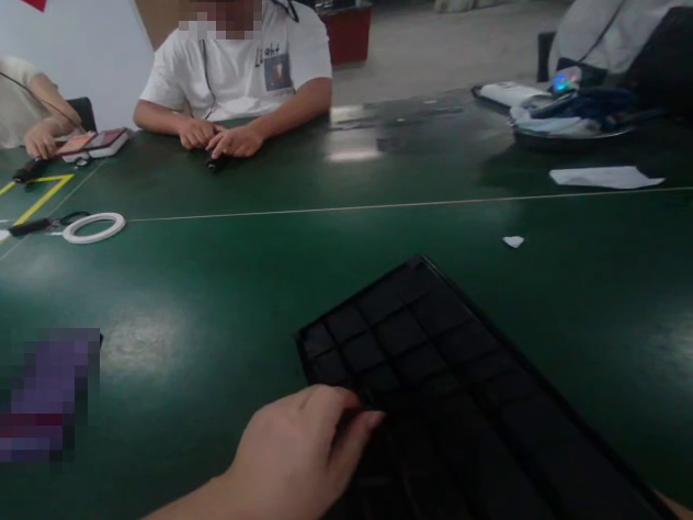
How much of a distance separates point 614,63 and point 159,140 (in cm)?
130.1

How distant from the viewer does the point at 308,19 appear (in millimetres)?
870

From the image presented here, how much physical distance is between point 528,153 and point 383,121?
338 millimetres

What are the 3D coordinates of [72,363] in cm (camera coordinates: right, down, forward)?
(-30.7, 16.0, 32.0)

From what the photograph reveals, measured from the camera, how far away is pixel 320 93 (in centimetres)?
91.2

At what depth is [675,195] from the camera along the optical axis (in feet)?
1.99

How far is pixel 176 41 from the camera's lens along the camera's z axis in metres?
0.85

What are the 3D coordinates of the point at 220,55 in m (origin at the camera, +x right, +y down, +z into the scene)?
(-0.342, -0.759, 0.894)

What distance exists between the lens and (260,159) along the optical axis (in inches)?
28.70

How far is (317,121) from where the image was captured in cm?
89.2

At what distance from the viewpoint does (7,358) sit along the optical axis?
30.4 centimetres

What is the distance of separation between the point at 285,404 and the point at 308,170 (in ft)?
1.92

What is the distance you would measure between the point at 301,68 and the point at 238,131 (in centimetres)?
36.5

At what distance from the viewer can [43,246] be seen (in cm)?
46.6

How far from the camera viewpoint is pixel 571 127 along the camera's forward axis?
66.8 cm

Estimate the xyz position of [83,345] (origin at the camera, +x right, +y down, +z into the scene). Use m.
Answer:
(-0.296, 0.131, 0.324)
